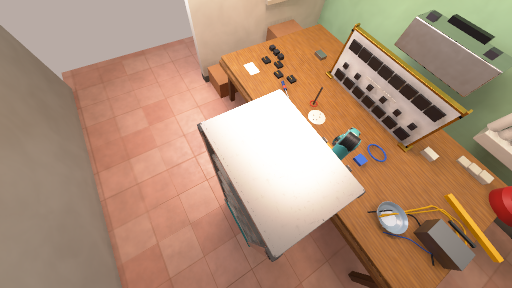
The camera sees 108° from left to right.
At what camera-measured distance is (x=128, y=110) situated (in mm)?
2654

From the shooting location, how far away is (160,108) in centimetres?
271.0

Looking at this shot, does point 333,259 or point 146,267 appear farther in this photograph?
point 333,259

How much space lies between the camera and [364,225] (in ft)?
4.812

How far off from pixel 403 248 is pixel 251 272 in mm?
1359

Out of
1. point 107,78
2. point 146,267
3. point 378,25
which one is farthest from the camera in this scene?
point 107,78

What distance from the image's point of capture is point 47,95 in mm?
2111

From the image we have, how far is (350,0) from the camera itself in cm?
263.6

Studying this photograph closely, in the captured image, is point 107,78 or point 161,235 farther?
point 107,78

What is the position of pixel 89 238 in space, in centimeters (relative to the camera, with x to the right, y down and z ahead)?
(-149.6, 84.9, 167.8)

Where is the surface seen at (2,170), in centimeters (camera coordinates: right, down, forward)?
(-169.0, 17.7, 124.5)

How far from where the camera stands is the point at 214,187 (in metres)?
2.255

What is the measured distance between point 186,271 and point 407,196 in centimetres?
216.9

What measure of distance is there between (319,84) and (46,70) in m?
3.366

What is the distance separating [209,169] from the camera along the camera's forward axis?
235.2 cm

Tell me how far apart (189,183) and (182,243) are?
0.640 metres

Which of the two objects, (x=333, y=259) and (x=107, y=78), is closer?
(x=333, y=259)

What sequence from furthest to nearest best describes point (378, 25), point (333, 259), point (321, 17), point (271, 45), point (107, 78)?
point (321, 17)
point (107, 78)
point (378, 25)
point (271, 45)
point (333, 259)

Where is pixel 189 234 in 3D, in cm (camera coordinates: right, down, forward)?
(-71.5, 97.4, 200.9)

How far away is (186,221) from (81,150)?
60.27 inches

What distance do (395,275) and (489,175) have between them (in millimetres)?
1340

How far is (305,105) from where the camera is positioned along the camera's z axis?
197.1cm

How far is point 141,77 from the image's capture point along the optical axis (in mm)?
2946
